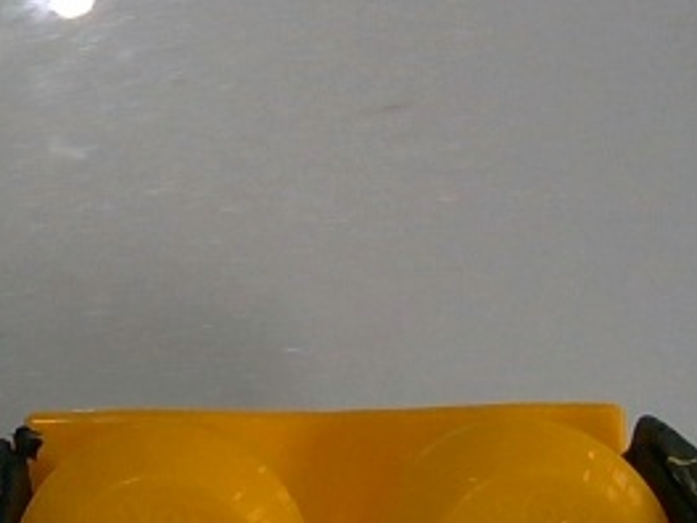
The camera sees the spot at 658,254 at a depth of 23 cm.
In this image, the depth of the spot at 77,442 is roughly 10 cm.
The spot at 518,307 appears at a camera distance of 22 cm.
As the crow flies, the spot at 518,307 to the spot at 77,442 is 14 cm.
The range from the camera to the spot at 505,133 is 23 cm.
The spot at 299,241 appears at a camera distance of 22 cm.
